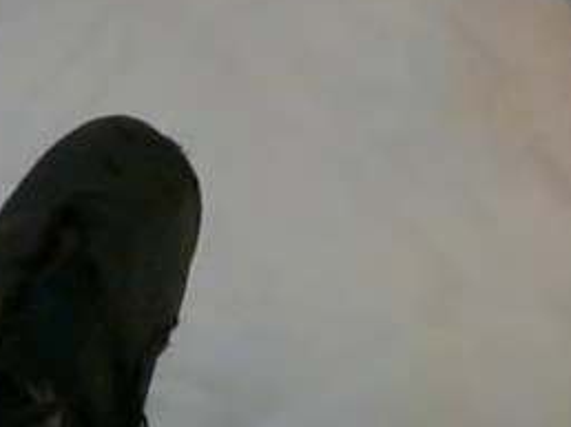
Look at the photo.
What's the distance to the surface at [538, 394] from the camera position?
0.280 metres.
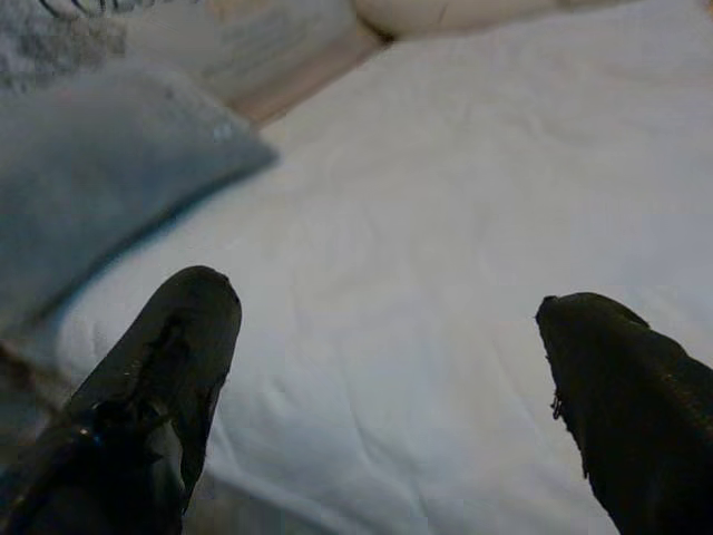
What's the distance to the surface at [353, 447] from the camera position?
0.304 metres.
